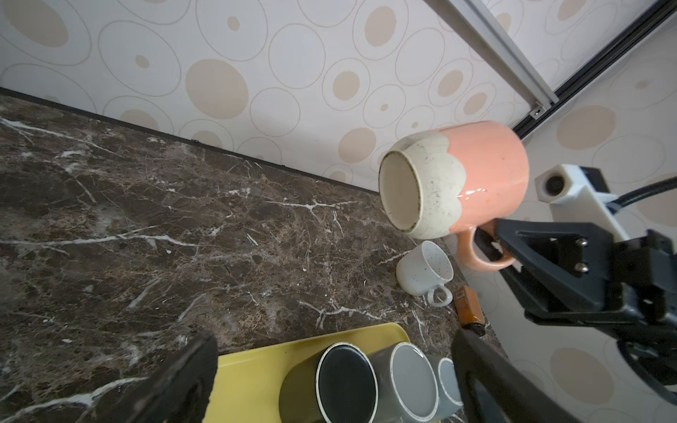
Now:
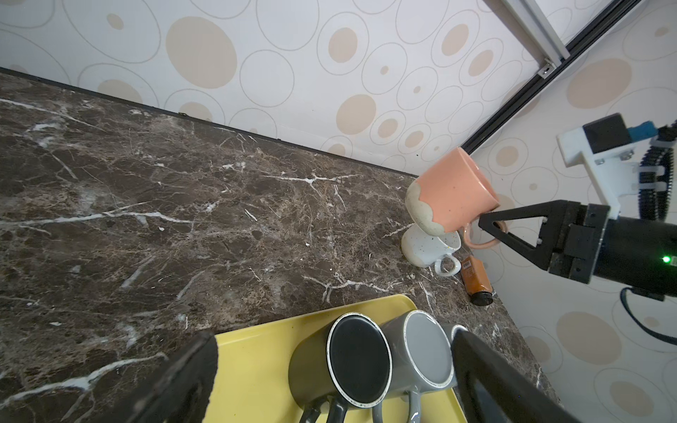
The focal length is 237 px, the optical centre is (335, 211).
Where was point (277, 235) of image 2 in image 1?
[276, 260]
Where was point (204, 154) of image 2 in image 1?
[212, 180]
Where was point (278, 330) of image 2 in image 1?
[271, 354]
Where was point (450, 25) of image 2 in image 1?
[445, 71]
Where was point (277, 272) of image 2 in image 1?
[274, 296]
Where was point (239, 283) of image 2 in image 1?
[238, 306]
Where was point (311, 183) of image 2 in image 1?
[311, 209]
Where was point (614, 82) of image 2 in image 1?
[600, 127]
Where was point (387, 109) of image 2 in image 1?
[387, 141]
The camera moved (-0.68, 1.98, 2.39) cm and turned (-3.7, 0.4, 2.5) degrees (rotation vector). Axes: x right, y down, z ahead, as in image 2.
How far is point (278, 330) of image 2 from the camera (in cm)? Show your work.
In image 1: (271, 354)
Lens distortion: small, but non-square pixels can throw off triangulation
Depth ~ 30.4 cm
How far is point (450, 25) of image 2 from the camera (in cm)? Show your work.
In image 1: (445, 71)
Lens distortion: small, but non-square pixels can throw off triangulation
Depth ~ 47.9 cm
